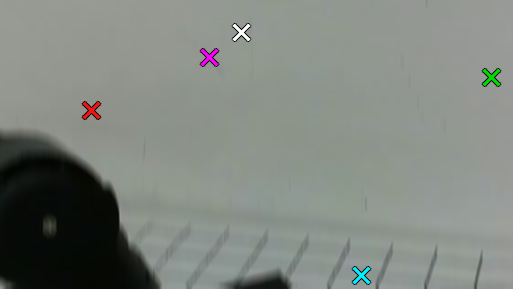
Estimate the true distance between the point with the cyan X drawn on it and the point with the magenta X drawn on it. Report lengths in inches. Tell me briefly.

About 10.7 in apart.

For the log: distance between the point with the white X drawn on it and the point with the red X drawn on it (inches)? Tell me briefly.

It's about 8.4 in.

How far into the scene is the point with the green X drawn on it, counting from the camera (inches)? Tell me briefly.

The camera is 30.6 in from the point with the green X drawn on it.

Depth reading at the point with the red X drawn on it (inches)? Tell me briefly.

I'd estimate 37.4 in.

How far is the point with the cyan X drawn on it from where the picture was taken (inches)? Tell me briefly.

That's 33.0 in.

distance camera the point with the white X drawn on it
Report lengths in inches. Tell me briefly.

33.1 in, roughly.

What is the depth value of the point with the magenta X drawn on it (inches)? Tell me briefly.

Maybe 34.2 in.

